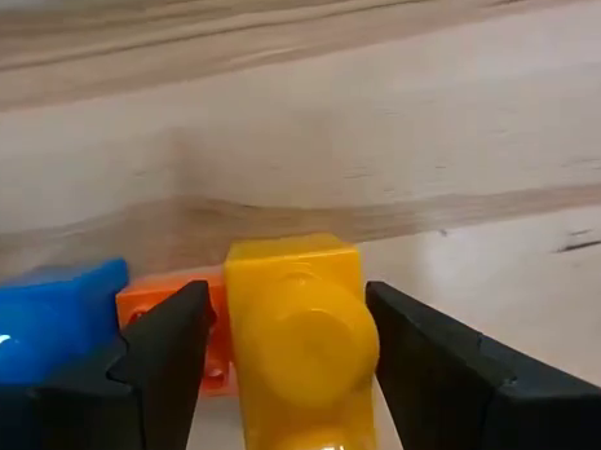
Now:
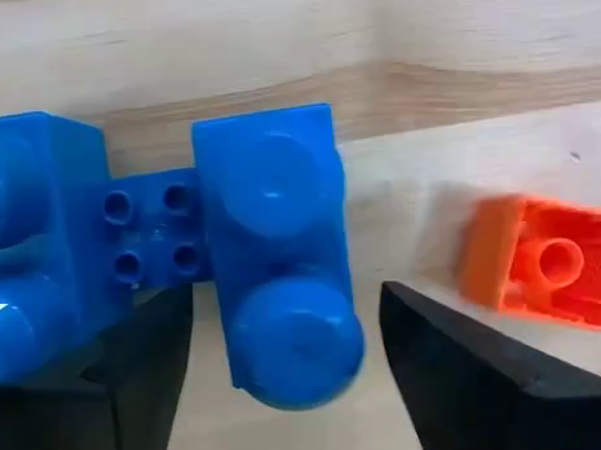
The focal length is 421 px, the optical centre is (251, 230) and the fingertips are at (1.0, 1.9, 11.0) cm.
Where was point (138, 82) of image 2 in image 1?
out of view
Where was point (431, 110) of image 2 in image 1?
[241, 243]
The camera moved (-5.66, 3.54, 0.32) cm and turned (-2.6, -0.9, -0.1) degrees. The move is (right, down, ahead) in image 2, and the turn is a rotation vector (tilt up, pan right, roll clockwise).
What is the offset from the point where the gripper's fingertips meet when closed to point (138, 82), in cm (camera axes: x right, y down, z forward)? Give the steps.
In image 1: out of view, so can't triangulate
Estimated depth ≈ 12.8 cm
Right of the camera = (x − centre x) × depth ÷ focal length = (138 − 251) × 12.8 ÷ 421 = -3.4 cm
Down from the camera = (y − centre y) × depth ÷ focal length = (82 − 230) × 12.8 ÷ 421 = -4.5 cm
From the fingertips = (right, down, depth) − fingertips = (-3.4, -4.5, 12.8) − (1.0, 1.9, 11.0) = (-4.4, -6.4, 1.8) cm
Is that point where the fingertips would close? no
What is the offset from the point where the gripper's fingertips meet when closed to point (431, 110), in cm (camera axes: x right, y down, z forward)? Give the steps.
In image 1: (241, 243)
Lens distortion: small
Corrected for the turn = (241, 243) rotated by (2.6, 0.9, 0.1) degrees = (248, 224)
Disparity in x = 248 − 431 = -183 px
Pixels from centre = 248 − 251 = -3 px
Depth = (focal length × move right − pixels from centre × move ahead) ÷ disparity = (421 × (-5.66) − (-3) × 0.32) ÷ (-183) = (-2382.86 − (-0.96)) ÷ (-183) = -2381.9 ÷ (-183) = 13.0 cm
Right of the camera = (x − centre x) × depth ÷ focal length = (431 − 251) × 13.0 ÷ 421 = 5.6 cm
Down from the camera = (y − centre y) × depth ÷ focal length = (110 − 230) × 13.0 ÷ 421 = -3.7 cm
From the fingertips = (right, down, depth) − fingertips = (5.6, -3.7, 13.0) − (1.0, 1.9, 11.0) = (4.6, -5.6, 2.0) cm
Is that point where the fingertips would close? no
